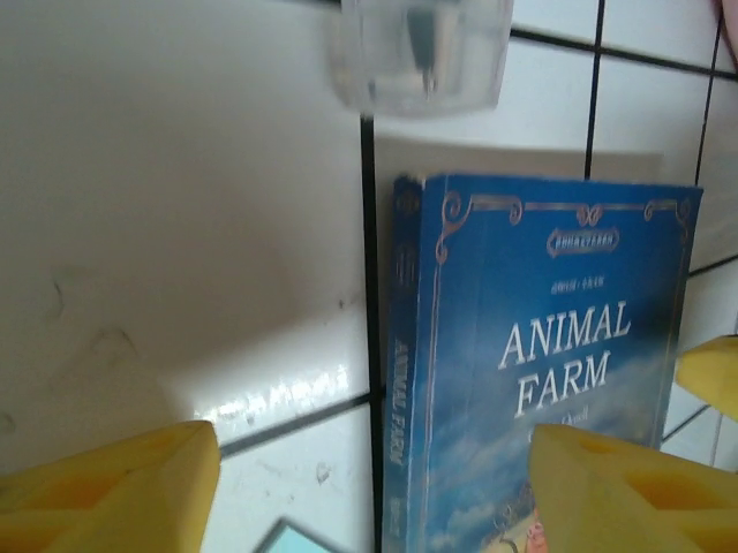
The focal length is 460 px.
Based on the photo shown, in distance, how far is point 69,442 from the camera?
8.7 cm

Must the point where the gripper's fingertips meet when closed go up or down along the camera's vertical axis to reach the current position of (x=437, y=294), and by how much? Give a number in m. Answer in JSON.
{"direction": "up", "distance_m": 0.030}

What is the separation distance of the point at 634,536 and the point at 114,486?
76 millimetres

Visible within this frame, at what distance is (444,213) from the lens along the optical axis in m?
0.112

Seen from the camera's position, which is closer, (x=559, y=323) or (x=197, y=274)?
(x=197, y=274)

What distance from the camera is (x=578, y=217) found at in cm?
14.4

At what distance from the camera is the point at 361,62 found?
0.107 metres

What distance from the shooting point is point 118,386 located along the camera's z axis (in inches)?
3.53

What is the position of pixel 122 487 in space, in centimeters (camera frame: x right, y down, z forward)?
(-3.6, 3.1, 6.7)

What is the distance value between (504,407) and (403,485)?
0.041 m

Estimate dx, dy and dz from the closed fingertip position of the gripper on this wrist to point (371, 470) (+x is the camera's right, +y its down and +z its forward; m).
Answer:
(0.000, 0.022, 0.040)

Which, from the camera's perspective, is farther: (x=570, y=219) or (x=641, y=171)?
(x=641, y=171)

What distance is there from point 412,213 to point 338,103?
0.031 metres

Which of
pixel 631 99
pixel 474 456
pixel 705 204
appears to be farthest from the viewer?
pixel 705 204

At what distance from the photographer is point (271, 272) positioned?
10.4 cm

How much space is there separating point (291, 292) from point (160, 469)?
0.157 ft

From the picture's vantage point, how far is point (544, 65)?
0.472 feet

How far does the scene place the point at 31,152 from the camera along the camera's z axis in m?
0.075

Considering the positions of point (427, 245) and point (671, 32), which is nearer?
point (427, 245)

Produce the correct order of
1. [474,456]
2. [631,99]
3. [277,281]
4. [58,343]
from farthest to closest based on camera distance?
1. [631,99]
2. [474,456]
3. [277,281]
4. [58,343]

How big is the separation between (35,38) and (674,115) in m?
0.229

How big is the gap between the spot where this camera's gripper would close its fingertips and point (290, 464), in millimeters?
34

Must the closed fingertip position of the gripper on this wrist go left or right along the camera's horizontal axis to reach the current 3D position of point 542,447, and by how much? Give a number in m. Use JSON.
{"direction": "right", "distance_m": 0.033}

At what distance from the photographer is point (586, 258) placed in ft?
0.496

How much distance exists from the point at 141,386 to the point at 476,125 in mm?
110

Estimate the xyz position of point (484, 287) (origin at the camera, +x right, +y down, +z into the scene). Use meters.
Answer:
(0.033, 0.002, 0.126)

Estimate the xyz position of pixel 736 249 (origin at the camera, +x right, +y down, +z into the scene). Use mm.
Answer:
(226, -18, 276)
